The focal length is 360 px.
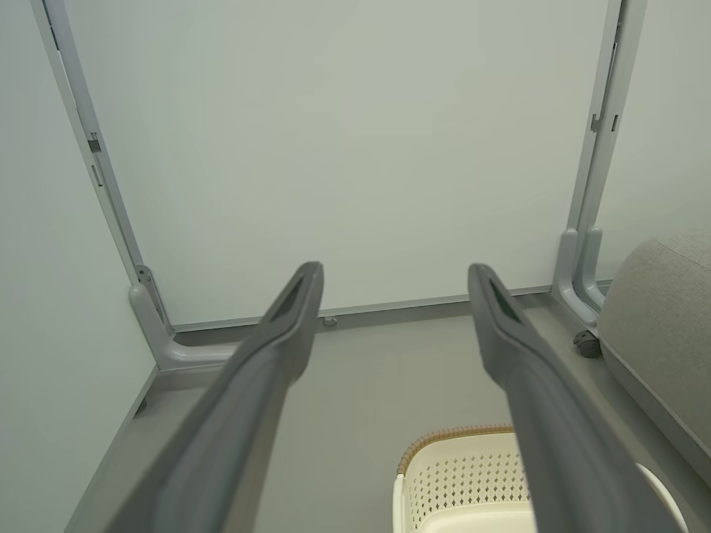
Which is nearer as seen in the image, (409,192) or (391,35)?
(391,35)

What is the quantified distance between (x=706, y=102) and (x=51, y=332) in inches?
50.22

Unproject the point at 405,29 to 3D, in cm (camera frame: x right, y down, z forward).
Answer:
(8.8, -41.9, 61.8)

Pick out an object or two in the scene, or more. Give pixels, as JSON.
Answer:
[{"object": "panel posts", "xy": [88, 148]}]

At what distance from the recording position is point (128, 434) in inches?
27.85

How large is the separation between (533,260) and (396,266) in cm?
34.3

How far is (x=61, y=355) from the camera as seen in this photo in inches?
19.79

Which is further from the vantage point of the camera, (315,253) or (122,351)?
(315,253)

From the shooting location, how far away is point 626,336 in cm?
59.1

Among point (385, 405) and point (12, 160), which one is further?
point (385, 405)

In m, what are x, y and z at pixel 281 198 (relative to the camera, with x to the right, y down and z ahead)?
(-0.146, -0.137, 0.742)

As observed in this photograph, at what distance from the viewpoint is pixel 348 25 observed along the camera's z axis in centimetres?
60.9

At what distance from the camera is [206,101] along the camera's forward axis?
64.9 centimetres

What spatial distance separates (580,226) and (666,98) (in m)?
0.324

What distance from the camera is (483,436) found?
18.80 inches

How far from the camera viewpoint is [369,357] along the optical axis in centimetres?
83.9

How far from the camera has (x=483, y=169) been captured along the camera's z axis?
74.8 centimetres

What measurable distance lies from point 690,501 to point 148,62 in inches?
43.66
